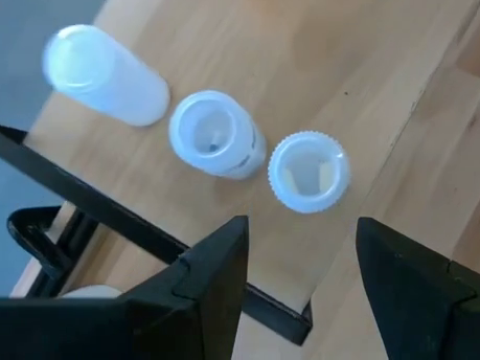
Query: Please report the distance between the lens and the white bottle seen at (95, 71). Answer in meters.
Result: It's roughly 0.144 meters from the lens.
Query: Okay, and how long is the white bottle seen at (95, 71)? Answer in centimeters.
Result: Roughly 6.2 centimeters.
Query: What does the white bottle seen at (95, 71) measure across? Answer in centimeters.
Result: roughly 3.2 centimeters
